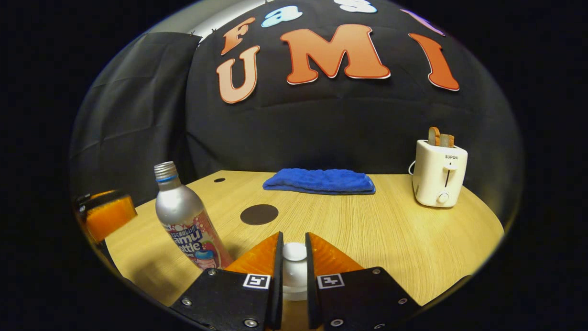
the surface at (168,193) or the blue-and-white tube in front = blue-and-white tube not visible
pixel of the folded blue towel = (320,181)
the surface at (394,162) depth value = 463mm
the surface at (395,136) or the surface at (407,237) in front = the surface at (407,237)
